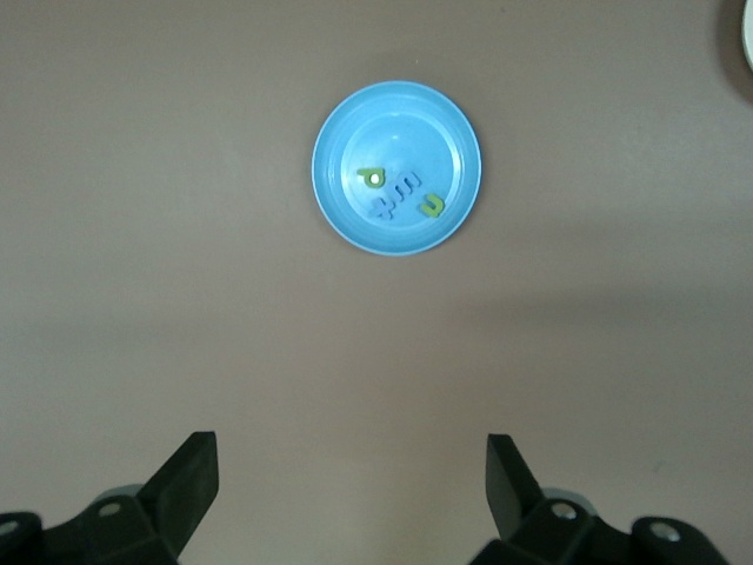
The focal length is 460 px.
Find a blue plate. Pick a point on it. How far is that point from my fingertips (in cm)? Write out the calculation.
Where the fingertips would meet: at (351, 460), depth ≈ 16.4 cm
Blue plate: at (406, 115), depth ≈ 53.5 cm
Forward = object depth - fingertip depth = 53.5 - 16.4 = 37.1 cm
Right of the fingertips ≈ 4.1 cm
Down from the fingertips ≈ -26.4 cm
Total distance = √(forward² + right² + down²) = √(37.1² + 4.1² + (-26.4)²) = 45.7 cm
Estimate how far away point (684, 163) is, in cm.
52.8
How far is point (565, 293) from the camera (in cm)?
56.8
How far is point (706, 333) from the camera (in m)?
0.563
